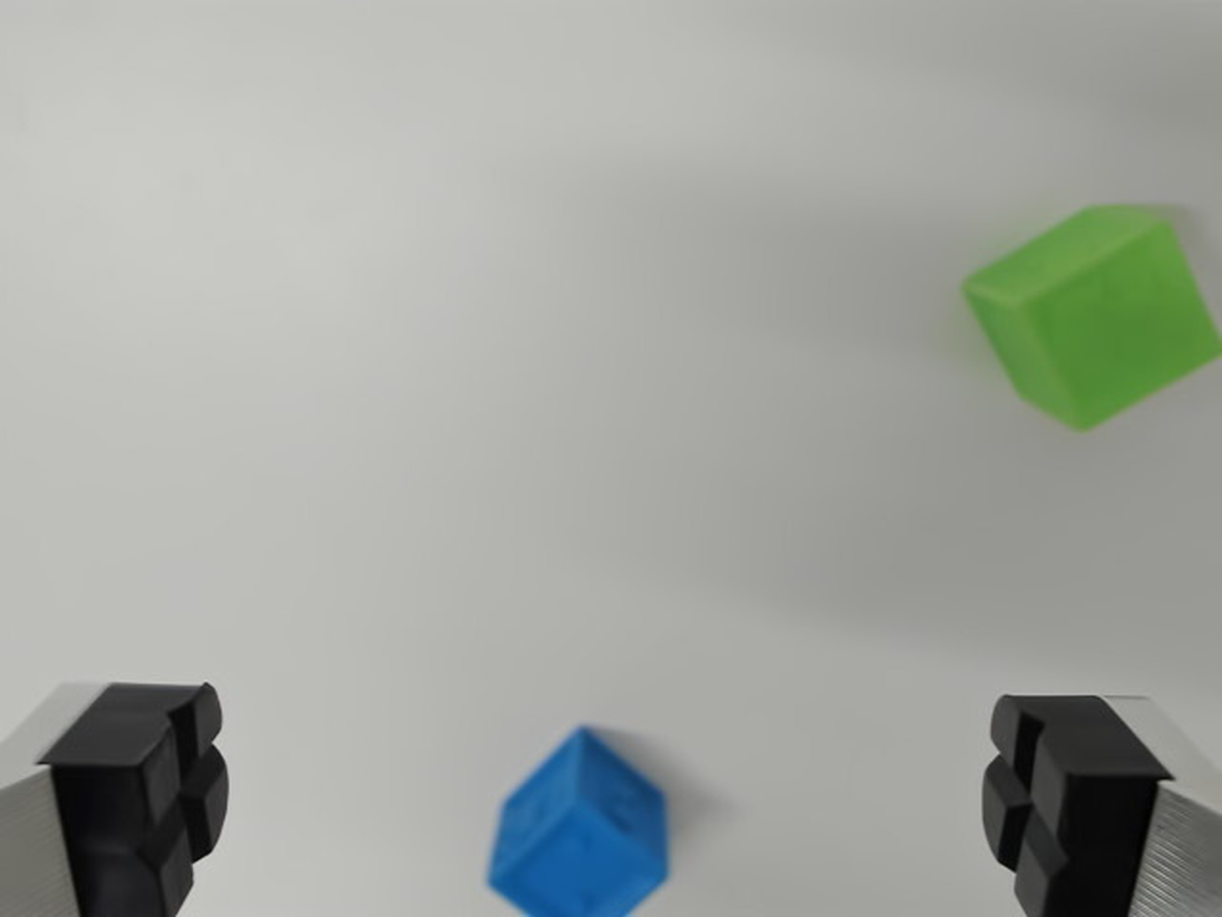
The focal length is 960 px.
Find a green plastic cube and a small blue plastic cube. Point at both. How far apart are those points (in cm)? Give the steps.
Green plastic cube: pixel (1093, 316), depth ≈ 32.7 cm
Small blue plastic cube: pixel (579, 851), depth ≈ 39.2 cm
Difference in the image plane ≈ 27.1 cm
Depth difference = 39.2 - 32.7 = 6.5 cm
Total distance = √(difference in the image plane² + depth difference²) = √(27.1² + 6.5²) = 27.9 cm
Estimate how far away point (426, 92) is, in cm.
35.7
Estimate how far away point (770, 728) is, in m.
0.431
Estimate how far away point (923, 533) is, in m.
0.405
